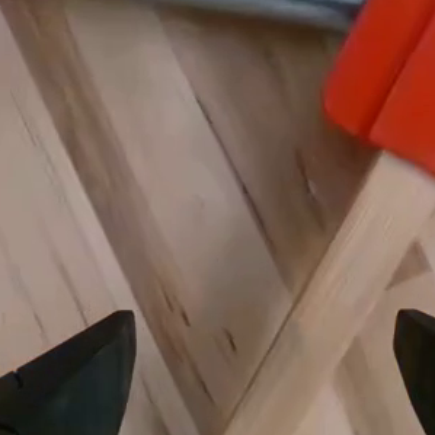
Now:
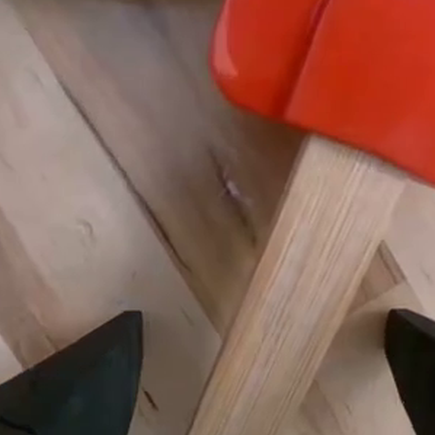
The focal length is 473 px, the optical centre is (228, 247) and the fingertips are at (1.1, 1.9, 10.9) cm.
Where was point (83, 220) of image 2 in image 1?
[199, 198]
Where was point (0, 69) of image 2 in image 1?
[153, 84]
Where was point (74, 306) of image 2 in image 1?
[184, 261]
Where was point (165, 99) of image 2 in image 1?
[270, 122]
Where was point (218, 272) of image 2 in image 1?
[294, 247]
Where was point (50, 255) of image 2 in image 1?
[170, 220]
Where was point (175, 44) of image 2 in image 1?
[283, 82]
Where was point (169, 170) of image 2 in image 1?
[267, 170]
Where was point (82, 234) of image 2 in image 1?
[196, 208]
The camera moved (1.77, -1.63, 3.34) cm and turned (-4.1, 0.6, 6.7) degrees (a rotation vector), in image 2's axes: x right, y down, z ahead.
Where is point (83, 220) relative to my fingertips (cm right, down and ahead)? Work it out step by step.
In image 1: (199, 198)
Lens distortion: small
Corrected for the turn = (199, 198) rotated by (4.1, -0.6, -6.7) degrees = (186, 168)
Shift in x = 186 − 83 = 103 px
Pixels from centre = 186 − 228 = -42 px
Depth = (focal length × move right − pixels from centre × move ahead) ÷ shift = (473 × 1.77 − (-42) × 3.34) ÷ 103 = (837.21 − (-140.28)) ÷ 103 = 977.49 ÷ 103 = 9.5 cm
Right of the camera = (x − centre x) × depth ÷ focal length = (83 − 228) × 9.5 ÷ 473 = -2.9 cm
Down from the camera = (y − centre y) × depth ÷ focal length = (220 − 247) × 9.5 ÷ 473 = -0.5 cm
Offset = (right, down, depth) − fingertips = (-2.9, -0.5, 9.5) − (1.1, 1.9, 10.9) = (-4.0, -2.4, -1.4) cm
Would closing now pinch that exact spot? no
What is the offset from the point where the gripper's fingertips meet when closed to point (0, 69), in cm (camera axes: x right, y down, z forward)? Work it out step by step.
In image 1: (153, 84)
Lens distortion: small
Corrected for the turn = (153, 84) rotated by (4.1, -0.6, -6.7) degrees = (125, 55)
Shift in x = 125 − 0 = 125 px
Pixels from centre = 125 − 228 = -103 px
Depth = (focal length × move right − pixels from centre × move ahead) ÷ shift = (473 × 1.77 − (-103) × 3.34) ÷ 125 = (837.21 − (-344.02)) ÷ 125 = 1181.23 ÷ 125 = 9.4 cm
Right of the camera = (x − centre x) × depth ÷ focal length = (0 − 228) × 9.4 ÷ 473 = -4.5 cm
Down from the camera = (y − centre y) × depth ÷ focal length = (69 − 247) × 9.4 ÷ 473 = -3.5 cm
Offset = (right, down, depth) − fingertips = (-4.5, -3.5, 9.4) − (1.1, 1.9, 10.9) = (-5.6, -5.4, -1.5) cm
Would closing now pinch that exact spot? no
